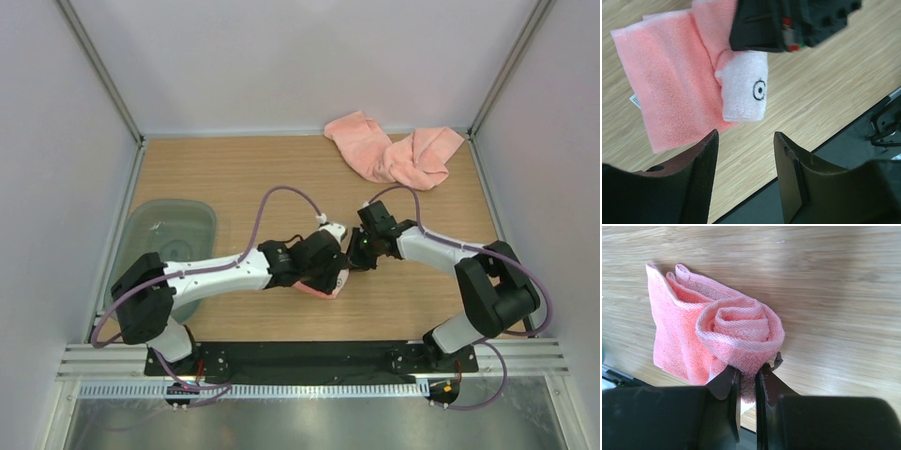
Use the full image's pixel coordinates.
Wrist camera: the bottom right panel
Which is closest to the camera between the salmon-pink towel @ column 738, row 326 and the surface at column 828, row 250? The surface at column 828, row 250
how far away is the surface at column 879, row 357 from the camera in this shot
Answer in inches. Roughly 4.7 inches
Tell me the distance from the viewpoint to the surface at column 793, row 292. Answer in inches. Roughly 4.7 inches
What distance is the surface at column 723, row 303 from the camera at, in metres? Roughly 0.136 metres
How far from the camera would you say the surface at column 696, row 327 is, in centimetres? Roughly 12.4 centimetres
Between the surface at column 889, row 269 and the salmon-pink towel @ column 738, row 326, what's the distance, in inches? Roughly 3.4 inches
